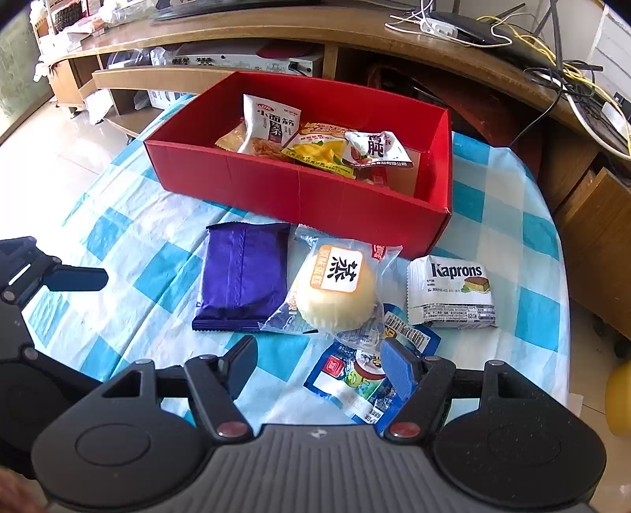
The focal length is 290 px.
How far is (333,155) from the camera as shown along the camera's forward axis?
26.1cm

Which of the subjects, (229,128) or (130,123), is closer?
(229,128)

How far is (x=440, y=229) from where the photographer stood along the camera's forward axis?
21.0cm

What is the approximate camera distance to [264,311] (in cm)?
21.8

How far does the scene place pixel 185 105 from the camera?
263 millimetres

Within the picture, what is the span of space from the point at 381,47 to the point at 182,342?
0.378m

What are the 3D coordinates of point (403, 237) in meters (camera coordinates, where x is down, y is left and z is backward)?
(-0.029, -0.069, -0.231)

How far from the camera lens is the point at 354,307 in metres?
0.189

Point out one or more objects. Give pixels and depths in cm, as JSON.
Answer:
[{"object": "red box", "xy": [299, 193], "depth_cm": 23.0}, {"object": "wrapped round cake", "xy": [335, 292], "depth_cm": 18.8}, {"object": "wooden cabinet", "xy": [236, 35], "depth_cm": 29.7}, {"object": "blue packet", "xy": [355, 379], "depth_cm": 19.2}, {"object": "purple packet", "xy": [242, 276], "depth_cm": 23.0}]

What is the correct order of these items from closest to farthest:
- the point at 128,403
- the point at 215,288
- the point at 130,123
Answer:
the point at 128,403 < the point at 215,288 < the point at 130,123

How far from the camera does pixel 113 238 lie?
0.256 m

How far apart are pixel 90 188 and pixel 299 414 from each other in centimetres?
37.4

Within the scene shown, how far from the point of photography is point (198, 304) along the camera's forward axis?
0.722 feet

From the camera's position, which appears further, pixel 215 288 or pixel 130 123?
pixel 130 123

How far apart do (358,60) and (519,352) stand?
439 mm

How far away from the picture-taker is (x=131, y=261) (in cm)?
24.4

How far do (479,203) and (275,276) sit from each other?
24.2 centimetres

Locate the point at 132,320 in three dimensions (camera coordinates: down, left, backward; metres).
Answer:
(0.041, 0.161, -0.216)
